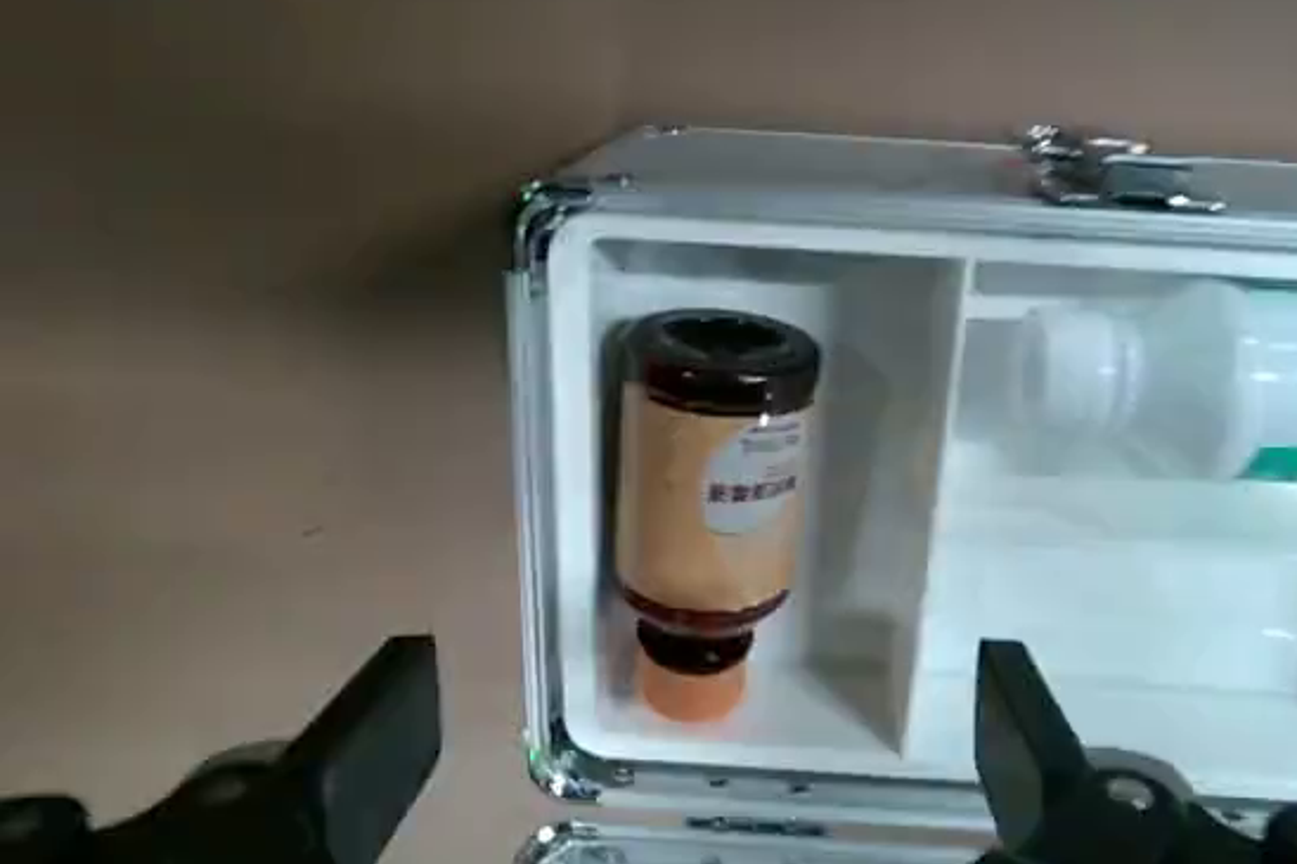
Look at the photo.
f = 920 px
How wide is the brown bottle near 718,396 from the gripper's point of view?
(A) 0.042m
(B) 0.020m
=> (A) 0.042m
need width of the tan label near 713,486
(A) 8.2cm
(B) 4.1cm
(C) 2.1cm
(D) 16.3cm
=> (B) 4.1cm
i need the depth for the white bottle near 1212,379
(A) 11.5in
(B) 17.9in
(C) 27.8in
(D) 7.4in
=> (D) 7.4in
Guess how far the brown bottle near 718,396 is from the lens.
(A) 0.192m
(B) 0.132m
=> (A) 0.192m
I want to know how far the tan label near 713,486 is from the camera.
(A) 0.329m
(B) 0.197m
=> (B) 0.197m
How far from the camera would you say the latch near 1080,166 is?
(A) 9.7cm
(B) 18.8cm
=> (B) 18.8cm
